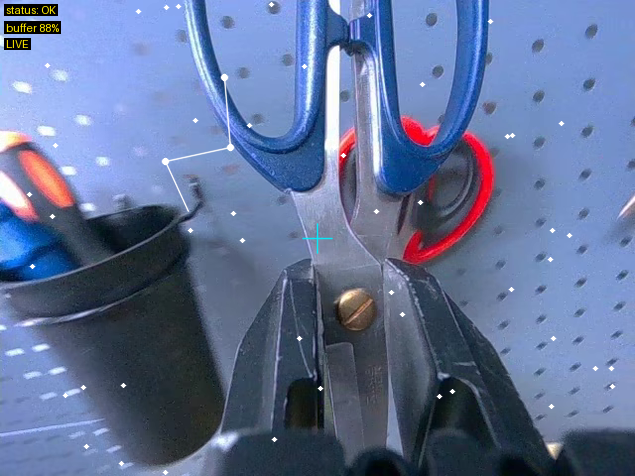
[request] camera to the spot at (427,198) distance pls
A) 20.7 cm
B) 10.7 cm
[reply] A)
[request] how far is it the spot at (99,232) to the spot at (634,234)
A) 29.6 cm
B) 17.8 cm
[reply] A)
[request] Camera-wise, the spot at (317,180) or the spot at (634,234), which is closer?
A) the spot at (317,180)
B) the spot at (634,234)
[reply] A)
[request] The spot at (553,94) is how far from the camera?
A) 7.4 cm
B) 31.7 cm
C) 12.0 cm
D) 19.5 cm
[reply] D)
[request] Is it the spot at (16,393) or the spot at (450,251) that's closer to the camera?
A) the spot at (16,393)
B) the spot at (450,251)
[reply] B)
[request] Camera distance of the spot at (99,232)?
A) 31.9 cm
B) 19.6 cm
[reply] B)
